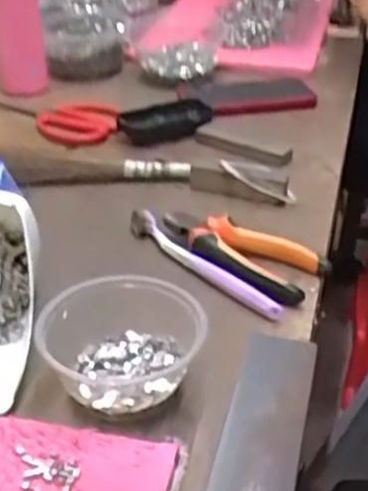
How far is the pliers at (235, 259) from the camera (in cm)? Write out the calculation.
Edge pixels: (167, 212), (318, 275)
Real size across the line of sight ≈ 13.6 cm
Apparent size = √((318 - 167)² + (275 - 212)²) = 164 px
Focal length ≈ 720 px
Depth = focal length · real size / apparent size = 720 · 13.6 / 164 = 59.7 cm
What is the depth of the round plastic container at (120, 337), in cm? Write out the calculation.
Edge pixels: (33, 333), (207, 333)
Real size across the line of sight ≈ 11.6 cm
Apparent size = 207 - 33 = 174 px
Depth = focal length · real size / apparent size = 720 · 11.6 / 174 = 48.0 cm
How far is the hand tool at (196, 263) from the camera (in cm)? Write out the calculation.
Edge pixels: (131, 214), (278, 320)
Real size across the line of sight ≈ 15.0 cm
Apparent size = √((278 - 131)² + (320 - 214)²) = 181 px
Depth = focal length · real size / apparent size = 720 · 15.0 / 181 = 59.7 cm
